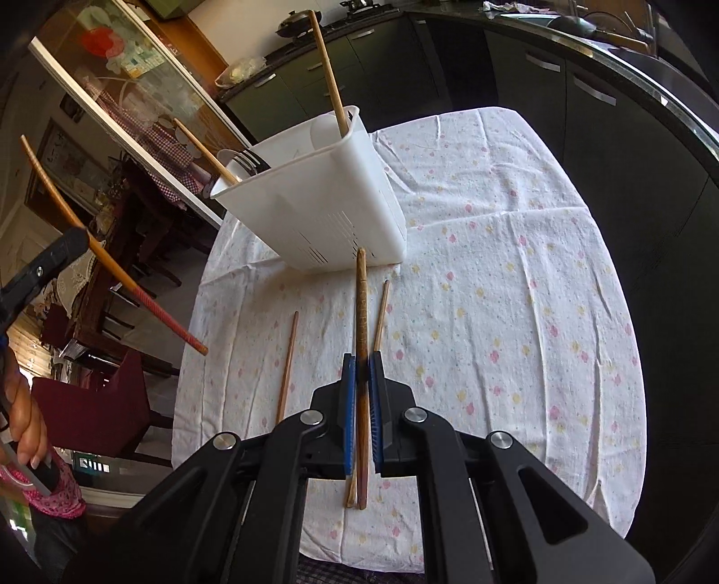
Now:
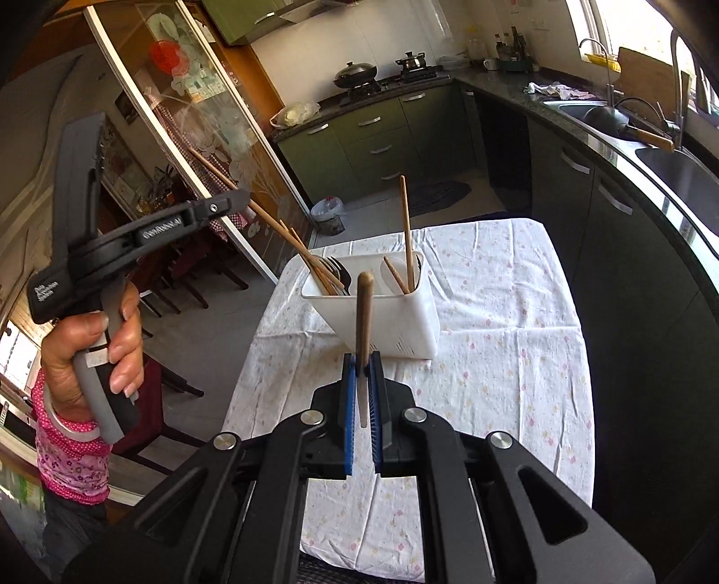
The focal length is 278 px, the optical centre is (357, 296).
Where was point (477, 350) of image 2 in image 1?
[460, 243]
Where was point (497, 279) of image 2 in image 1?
[471, 163]
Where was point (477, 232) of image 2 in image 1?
[439, 124]
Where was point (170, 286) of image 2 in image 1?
[145, 274]
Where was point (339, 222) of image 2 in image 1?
hidden
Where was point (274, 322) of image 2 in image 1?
[218, 264]
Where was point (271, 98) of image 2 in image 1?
[215, 61]
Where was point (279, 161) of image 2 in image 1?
[229, 119]
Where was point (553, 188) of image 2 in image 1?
[523, 97]
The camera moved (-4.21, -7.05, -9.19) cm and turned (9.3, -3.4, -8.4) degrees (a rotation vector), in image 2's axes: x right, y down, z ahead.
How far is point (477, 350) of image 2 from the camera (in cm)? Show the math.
Match in image 1: (460, 243)
Lens distortion: too large to triangulate
Depth by eye ~ 36.0 cm
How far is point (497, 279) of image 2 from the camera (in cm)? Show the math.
Match in image 1: (471, 163)
Lens distortion: too large to triangulate
Depth by eye ~ 42.2 cm
